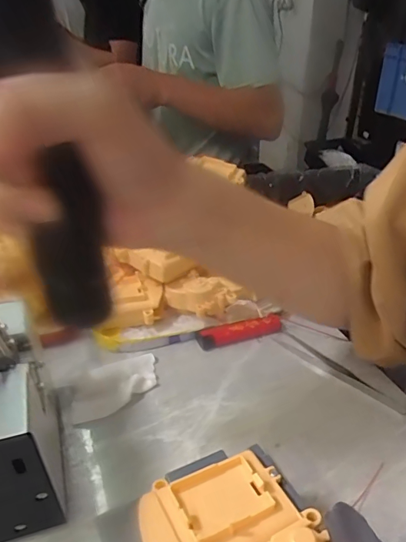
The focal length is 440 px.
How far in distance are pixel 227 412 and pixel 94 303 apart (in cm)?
14.9

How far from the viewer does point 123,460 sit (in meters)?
0.282

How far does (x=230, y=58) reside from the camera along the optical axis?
3.479 feet

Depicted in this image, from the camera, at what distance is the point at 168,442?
294mm

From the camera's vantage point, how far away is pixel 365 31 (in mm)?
2512

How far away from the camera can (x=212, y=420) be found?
31.2cm

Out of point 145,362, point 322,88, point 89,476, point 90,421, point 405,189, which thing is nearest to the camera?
point 405,189

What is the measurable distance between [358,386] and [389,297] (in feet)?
0.303

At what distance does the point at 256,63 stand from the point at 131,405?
99.6 centimetres

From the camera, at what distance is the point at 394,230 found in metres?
0.261

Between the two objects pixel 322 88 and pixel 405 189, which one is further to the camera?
pixel 322 88

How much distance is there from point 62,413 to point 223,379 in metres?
0.123

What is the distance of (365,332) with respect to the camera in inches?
12.09

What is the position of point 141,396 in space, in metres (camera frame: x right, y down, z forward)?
(-0.047, 0.099, 0.332)

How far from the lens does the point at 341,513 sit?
0.174m

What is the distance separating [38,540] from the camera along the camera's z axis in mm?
235

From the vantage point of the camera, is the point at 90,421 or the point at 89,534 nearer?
the point at 89,534

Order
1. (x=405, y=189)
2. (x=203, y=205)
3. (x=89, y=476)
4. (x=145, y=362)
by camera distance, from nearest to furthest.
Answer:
(x=203, y=205) < (x=405, y=189) < (x=89, y=476) < (x=145, y=362)

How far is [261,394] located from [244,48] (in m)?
0.923

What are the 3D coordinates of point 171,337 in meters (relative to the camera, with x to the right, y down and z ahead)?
(-0.026, 0.063, 0.393)

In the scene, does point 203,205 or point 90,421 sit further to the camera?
point 90,421

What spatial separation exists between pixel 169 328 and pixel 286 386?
0.126 meters

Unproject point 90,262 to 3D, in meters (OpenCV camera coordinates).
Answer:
(-0.051, 0.000, 0.216)
